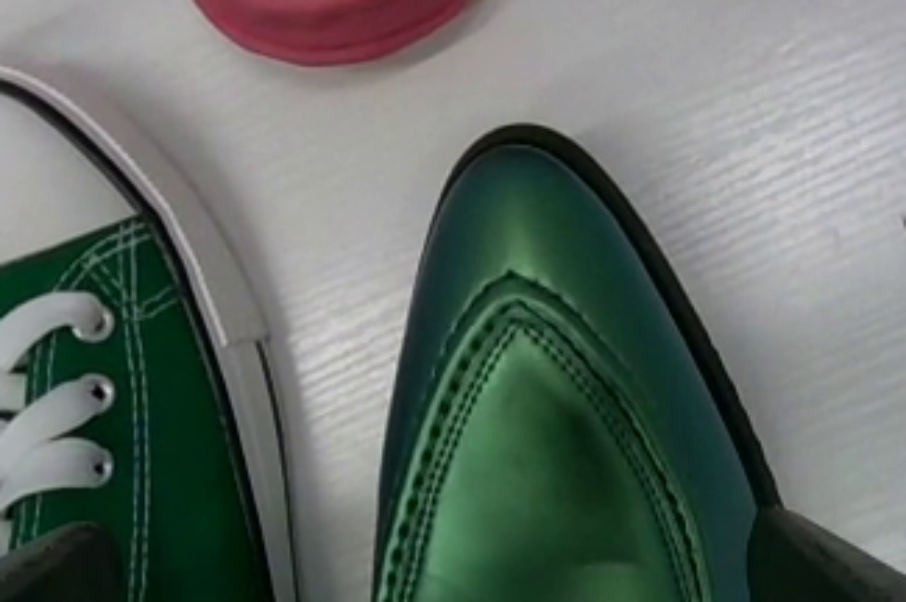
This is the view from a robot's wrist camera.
Operator: Which way, left or right, should a helper shove the green sneaker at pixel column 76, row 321, as seen by the camera, so the gap between it and the gripper shrinks?
a: right
b: left
Robot: a
Operator: Would rotating the camera to the left push the green sneaker further from the centre of view?
a: no
b: yes
Robot: a
